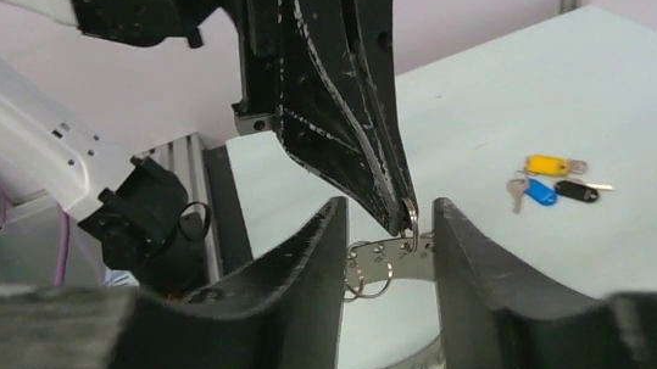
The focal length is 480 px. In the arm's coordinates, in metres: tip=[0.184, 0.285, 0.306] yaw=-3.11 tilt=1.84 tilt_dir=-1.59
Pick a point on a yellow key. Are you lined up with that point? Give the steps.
Yellow key: pixel (538, 165)
Going straight down, the gripper lands: below the image
Offset right in the image ≈ 0.127 m
Offset up in the image ≈ 0.340 m
Image right, in the arm's axes = (cos(yaw), sin(yaw)) = (cos(-3.11), sin(-3.11)) = (-1.000, -0.032)
Image up, in the arm's axes = (-sin(yaw), cos(yaw)) = (0.032, -1.000)
Move = offset right × image right + offset up × image up = 0.127 × (-1.000, -0.032) + 0.340 × (0.032, -1.000) = (-0.116, -0.344) m
New position = tip + move = (0.184, 0.285) + (-0.116, -0.344) = (0.068, -0.059) m
Distance to move = √((-0.116)² + (-0.344)²) = 0.363 m
Lined up (within 0.02 m)? 0.363 ≥ 0.02, so no
